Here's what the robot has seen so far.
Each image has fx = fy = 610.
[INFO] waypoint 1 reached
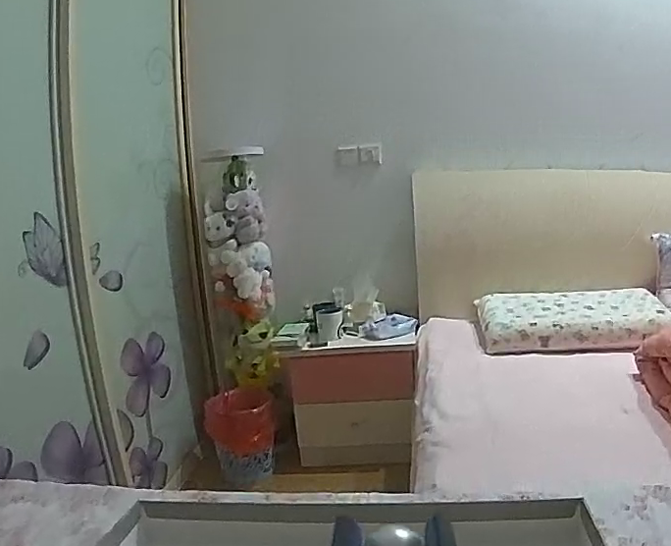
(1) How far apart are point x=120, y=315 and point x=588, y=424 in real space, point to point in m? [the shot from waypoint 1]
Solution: The distance of point x=120, y=315 from point x=588, y=424 is about 1.39 m.
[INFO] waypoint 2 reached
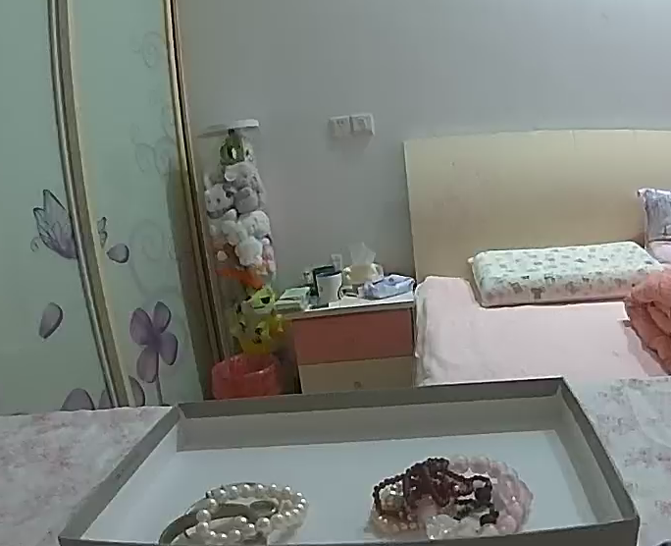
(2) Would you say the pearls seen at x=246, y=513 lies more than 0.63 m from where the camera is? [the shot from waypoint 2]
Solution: no
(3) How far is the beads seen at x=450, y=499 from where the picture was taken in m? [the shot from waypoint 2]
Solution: Looking through the camera, the beads seen at x=450, y=499 are about 0.34 m away.
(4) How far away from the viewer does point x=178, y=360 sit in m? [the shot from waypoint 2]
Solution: The camera is separated from point x=178, y=360 by 2.20 m.
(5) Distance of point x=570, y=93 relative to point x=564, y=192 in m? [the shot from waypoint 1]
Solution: The vector from point x=564, y=192 to point x=570, y=93 has a length of 0.41 m.
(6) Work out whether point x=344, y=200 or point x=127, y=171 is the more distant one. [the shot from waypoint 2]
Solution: Between point x=344, y=200 and point x=127, y=171, the object deeper in the scene is point x=344, y=200.
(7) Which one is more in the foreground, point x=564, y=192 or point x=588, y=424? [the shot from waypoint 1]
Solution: Of point x=564, y=192 and point x=588, y=424, nearest the camera position is point x=588, y=424.
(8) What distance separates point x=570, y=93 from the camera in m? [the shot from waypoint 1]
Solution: The camera is separated from point x=570, y=93 by 2.17 m.
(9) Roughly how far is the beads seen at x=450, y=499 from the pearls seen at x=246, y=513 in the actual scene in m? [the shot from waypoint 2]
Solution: The direct distance between the beads seen at x=450, y=499 and the pearls seen at x=246, y=513 works out to 0.13 m.
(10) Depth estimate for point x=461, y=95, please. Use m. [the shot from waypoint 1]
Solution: Point x=461, y=95 sits 2.24 m from the camera.
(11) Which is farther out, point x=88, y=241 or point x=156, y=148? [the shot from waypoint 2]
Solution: Of the two, point x=88, y=241 and point x=156, y=148, the farther is point x=156, y=148.
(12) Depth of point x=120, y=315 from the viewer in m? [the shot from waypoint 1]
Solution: The camera depth at point x=120, y=315 is 1.82 m.
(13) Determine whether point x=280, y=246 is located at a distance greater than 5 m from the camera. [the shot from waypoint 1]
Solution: no
